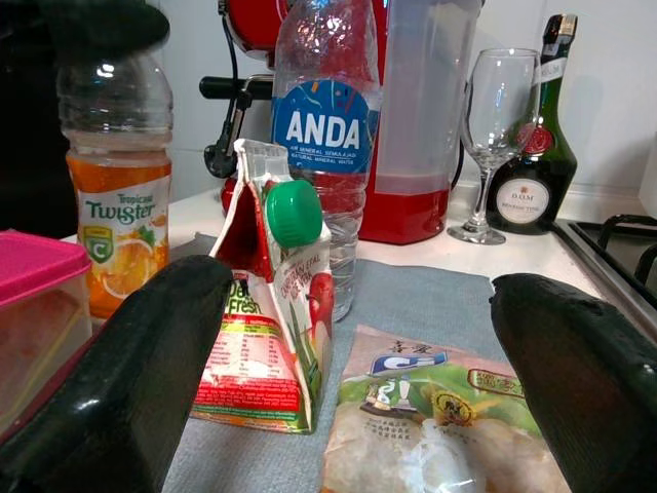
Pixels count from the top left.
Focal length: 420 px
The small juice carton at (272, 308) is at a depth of 16.7 centimetres.
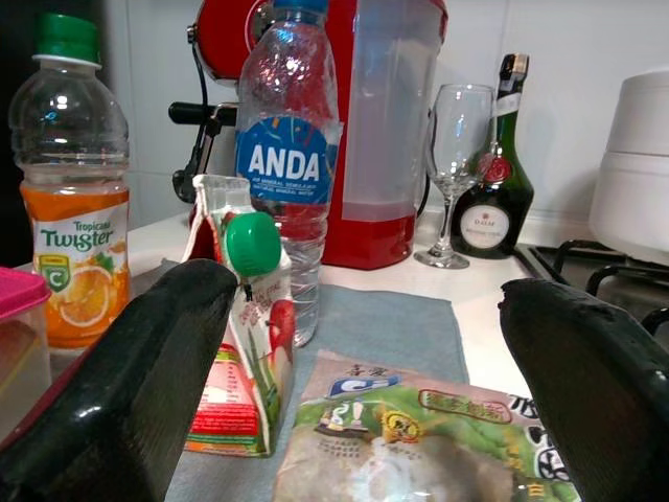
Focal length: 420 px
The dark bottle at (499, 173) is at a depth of 49.2 centimetres.
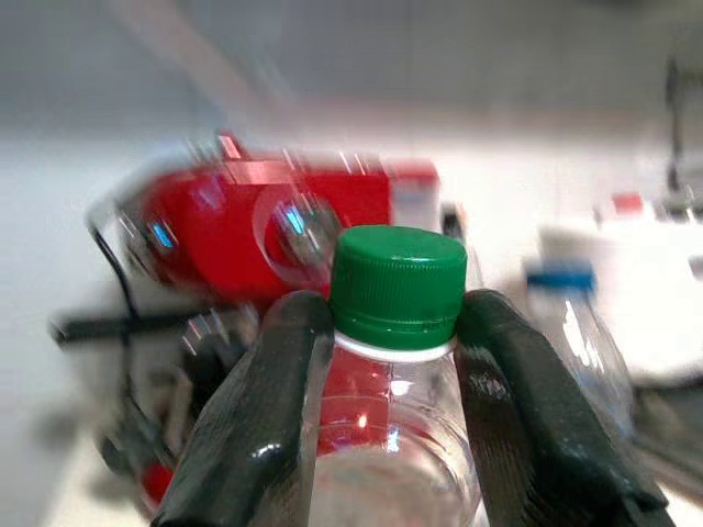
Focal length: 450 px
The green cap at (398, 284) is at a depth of 8.4 centimetres.
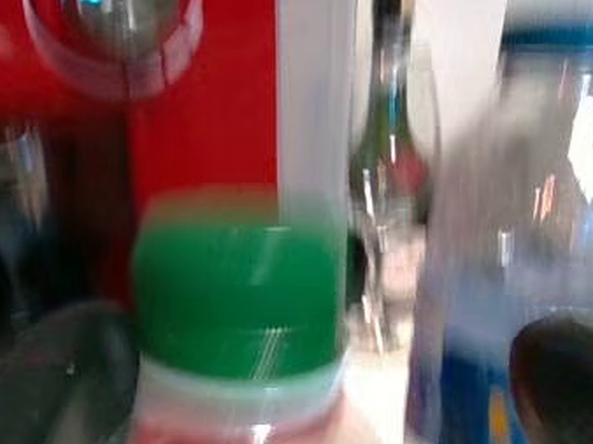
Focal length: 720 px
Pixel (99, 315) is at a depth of 8.9 centimetres.
